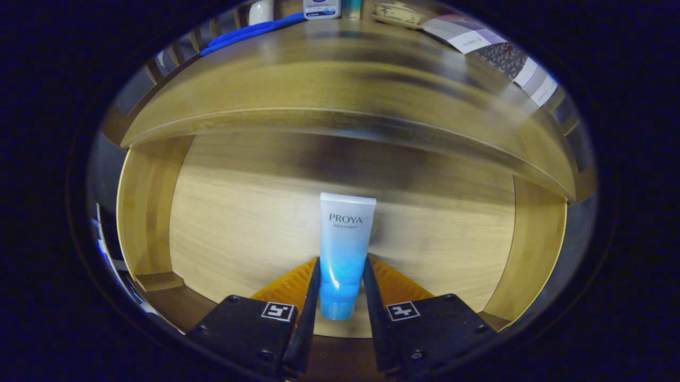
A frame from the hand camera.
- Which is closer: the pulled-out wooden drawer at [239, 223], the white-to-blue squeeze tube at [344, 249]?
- The white-to-blue squeeze tube.
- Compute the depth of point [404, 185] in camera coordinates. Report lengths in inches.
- About 6.1 inches from the camera.
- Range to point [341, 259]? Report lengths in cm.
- 11.9 centimetres from the camera.
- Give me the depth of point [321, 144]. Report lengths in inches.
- Estimated at 6.3 inches.
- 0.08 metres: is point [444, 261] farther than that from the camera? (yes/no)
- Yes.
